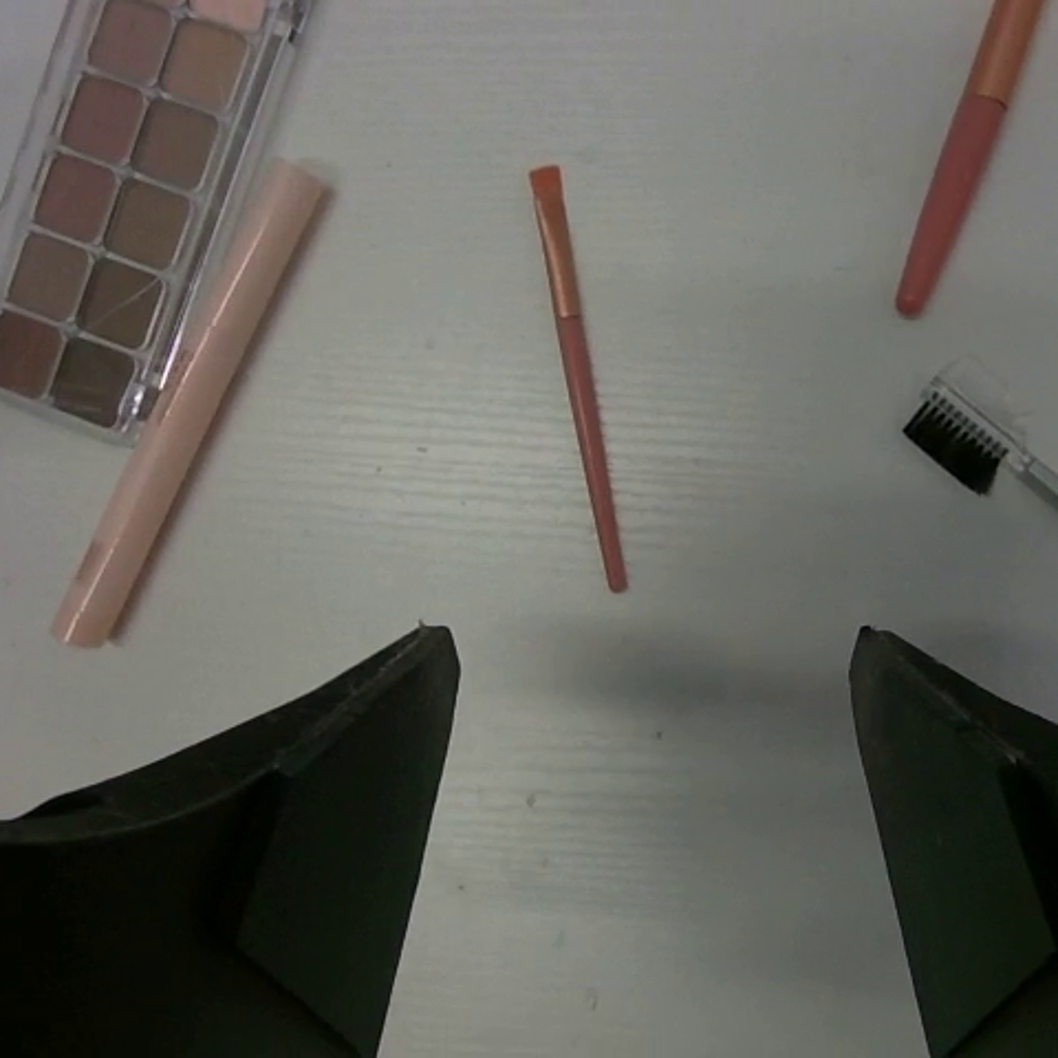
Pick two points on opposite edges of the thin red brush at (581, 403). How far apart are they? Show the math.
Real span ≈ 10.4 cm
Opposite edges: (543, 166), (613, 592)
Span in the image = √((613 − 543)² + (592 − 166)²) = 432 px
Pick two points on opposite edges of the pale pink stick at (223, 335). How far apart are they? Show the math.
Real span ≈ 13.0 cm
Opposite edges: (73, 644), (305, 168)
Span in the image = √((305 − 73)² + (644 − 168)²) = 530 px
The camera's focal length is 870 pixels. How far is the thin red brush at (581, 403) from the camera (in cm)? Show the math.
Distance from the camera = focal length × real span / span in the image = 870 × 10.4 / 432 = 20.9 cm
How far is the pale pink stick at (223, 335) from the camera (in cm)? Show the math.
Distance from the camera = focal length × real span / span in the image = 870 × 13.0 / 530 = 21.3 cm
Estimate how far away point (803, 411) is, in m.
0.206
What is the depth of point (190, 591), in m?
0.218
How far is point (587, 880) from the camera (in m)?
0.211
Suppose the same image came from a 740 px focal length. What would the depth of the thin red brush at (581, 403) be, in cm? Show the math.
Distance from the camera = focal length × real span / span in the image = 740 × 10.4 / 432 = 17.8 cm
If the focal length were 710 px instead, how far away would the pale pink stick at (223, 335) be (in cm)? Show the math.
Distance from the camera = focal length × real span / span in the image = 710 × 13.0 / 530 = 17.4 cm
